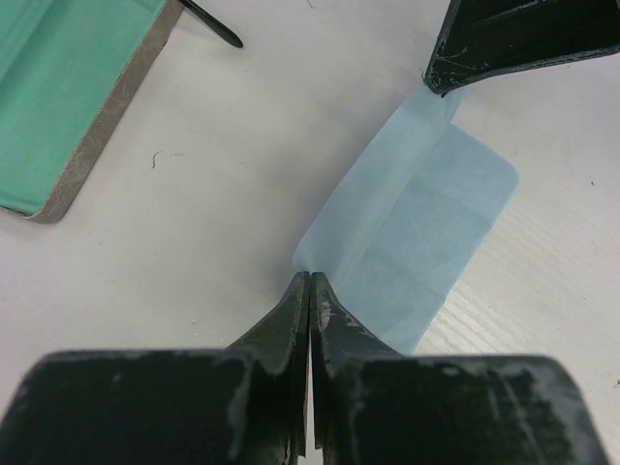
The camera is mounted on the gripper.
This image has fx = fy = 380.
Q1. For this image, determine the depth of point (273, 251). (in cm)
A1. 19.6

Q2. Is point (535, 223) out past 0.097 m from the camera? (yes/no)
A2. yes

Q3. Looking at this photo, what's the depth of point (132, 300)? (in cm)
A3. 18.9

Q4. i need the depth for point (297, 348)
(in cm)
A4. 7.8

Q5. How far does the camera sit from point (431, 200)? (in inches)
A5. 8.0

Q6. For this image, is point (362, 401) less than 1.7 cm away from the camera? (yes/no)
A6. no

